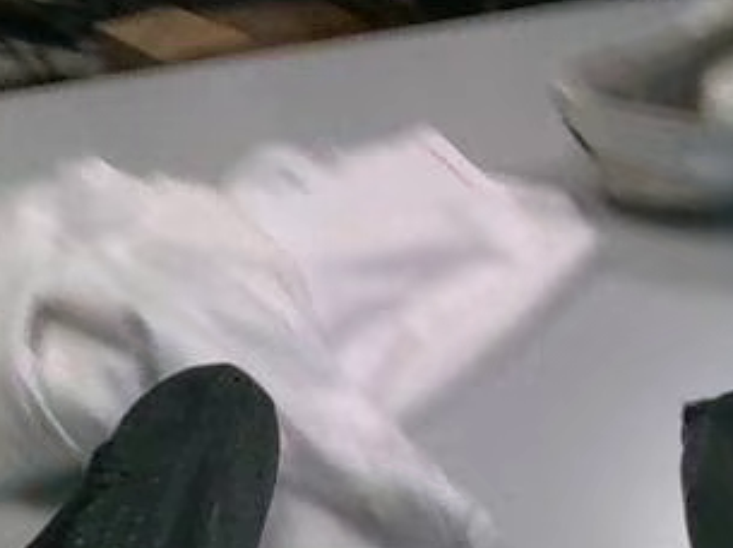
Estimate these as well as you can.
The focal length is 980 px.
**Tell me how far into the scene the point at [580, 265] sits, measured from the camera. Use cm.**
45.2 cm.

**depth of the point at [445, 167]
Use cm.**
50.7 cm.

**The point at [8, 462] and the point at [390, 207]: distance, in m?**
0.215 m.

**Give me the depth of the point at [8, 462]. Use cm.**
30.6 cm.

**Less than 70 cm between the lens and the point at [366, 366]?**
Yes.

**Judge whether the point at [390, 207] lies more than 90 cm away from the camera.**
No.

